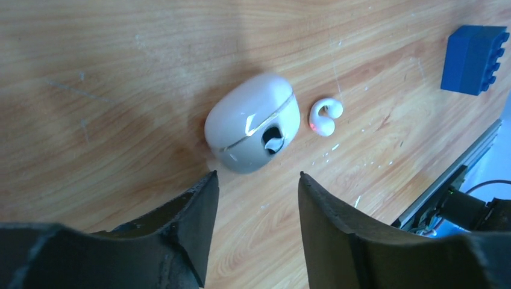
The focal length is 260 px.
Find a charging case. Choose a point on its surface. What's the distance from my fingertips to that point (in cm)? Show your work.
Where the fingertips would meet: at (257, 177), depth ≈ 14.9 cm
Charging case: at (252, 120), depth ≈ 12.4 cm
Forward = object depth - fingertip depth = 12.4 - 14.9 = -2.5 cm
Right of the fingertips ≈ -0.2 cm
Down from the fingertips ≈ -3.0 cm
Distance = √(forward² + right² + down²) = √((-2.5)² + (-0.2)² + (-3.0)²) = 3.9 cm
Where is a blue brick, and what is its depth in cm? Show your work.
Pixel: (474, 50)
Opposite edges: (468, 93), (480, 26)
Size in the image = √((480 - 468)² + (93 - 26)²) = 68 px
Physical size ≈ 6.9 cm
Distance = focal length × physical size / size in the image = 260 × 6.9 / 68 = 26.4 cm
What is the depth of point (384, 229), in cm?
7.7
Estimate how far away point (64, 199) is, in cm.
10.9
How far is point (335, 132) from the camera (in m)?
0.212
